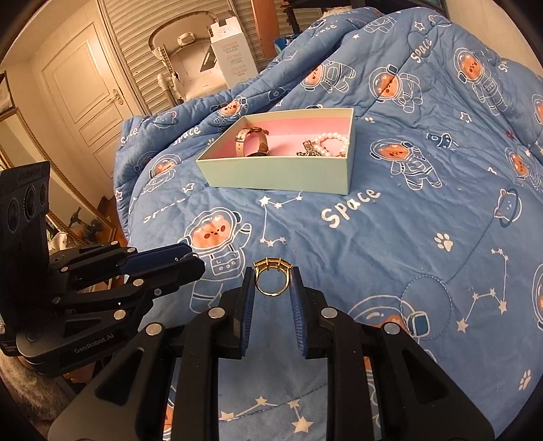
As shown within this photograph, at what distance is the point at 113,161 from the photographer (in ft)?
5.792

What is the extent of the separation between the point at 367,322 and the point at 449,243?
112 millimetres

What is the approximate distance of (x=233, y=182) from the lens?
0.274m

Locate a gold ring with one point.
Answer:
(272, 276)

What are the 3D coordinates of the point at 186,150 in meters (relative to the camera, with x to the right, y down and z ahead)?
(-0.175, -0.142, 0.392)

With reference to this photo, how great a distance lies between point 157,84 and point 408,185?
1603 millimetres

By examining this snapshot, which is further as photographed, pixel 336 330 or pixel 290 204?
pixel 290 204

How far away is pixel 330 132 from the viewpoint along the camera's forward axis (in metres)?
0.314

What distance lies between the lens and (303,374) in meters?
0.115

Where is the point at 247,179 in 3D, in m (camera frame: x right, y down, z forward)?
(-0.029, -0.050, 0.260)

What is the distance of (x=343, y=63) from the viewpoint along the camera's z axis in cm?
28.9

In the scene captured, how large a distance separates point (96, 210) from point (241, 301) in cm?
188.7

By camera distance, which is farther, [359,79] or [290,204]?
[359,79]

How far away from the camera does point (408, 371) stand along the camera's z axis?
0.046 metres

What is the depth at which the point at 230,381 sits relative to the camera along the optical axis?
0.387 ft

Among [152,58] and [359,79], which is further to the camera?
[152,58]

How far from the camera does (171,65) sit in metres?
0.969

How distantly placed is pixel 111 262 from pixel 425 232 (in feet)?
0.894
